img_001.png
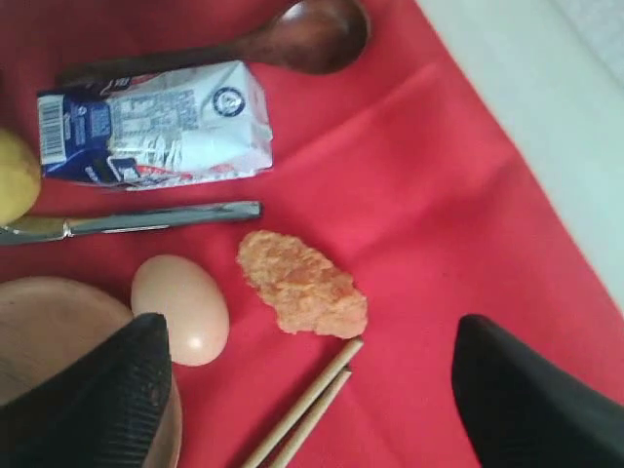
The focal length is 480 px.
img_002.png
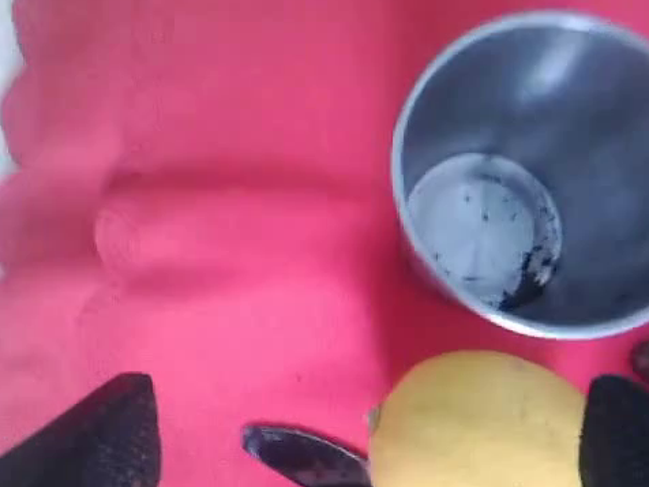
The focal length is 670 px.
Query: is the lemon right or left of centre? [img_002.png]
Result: Right
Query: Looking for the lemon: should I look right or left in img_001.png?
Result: Left
